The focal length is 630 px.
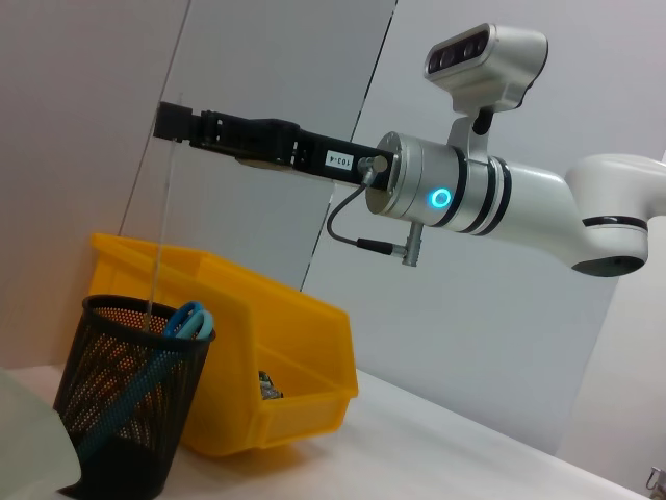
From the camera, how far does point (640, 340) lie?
2091mm

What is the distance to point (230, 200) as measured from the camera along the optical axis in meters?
0.699

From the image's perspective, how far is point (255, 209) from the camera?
0.751m

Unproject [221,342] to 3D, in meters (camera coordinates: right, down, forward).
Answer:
(-0.076, 0.065, 0.457)

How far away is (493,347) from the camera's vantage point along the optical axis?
2.754ft

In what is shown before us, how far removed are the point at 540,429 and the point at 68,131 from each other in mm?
655

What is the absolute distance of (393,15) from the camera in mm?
899

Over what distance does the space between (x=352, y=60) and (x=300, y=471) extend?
54.4 cm

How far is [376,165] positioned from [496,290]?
45.2cm

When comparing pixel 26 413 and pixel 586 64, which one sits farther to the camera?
pixel 586 64

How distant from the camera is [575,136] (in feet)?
2.680

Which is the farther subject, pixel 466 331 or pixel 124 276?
pixel 466 331

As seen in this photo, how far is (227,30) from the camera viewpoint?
1.991 feet

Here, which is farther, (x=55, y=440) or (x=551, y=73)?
(x=551, y=73)

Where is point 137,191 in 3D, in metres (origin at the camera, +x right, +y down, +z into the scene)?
(-0.169, -0.055, 0.571)

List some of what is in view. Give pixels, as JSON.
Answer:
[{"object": "thin clear ruler", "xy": [162, 233]}]

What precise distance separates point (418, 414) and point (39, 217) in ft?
1.622

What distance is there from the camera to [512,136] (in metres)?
0.842
